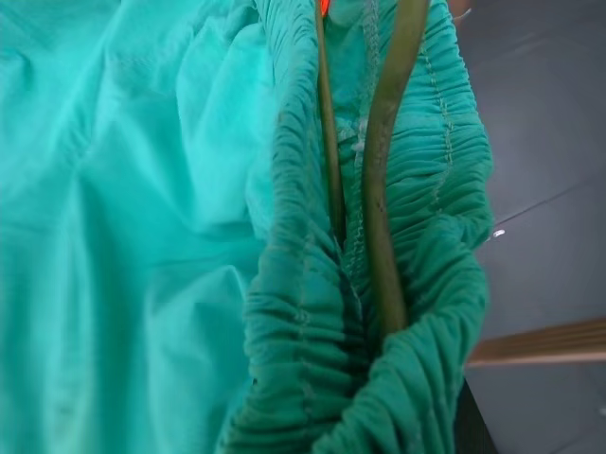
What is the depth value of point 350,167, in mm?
approximately 90 mm
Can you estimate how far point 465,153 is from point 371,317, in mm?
approximately 46 mm
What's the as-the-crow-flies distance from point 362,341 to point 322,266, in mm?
approximately 16 mm
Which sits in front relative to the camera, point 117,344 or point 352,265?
point 352,265
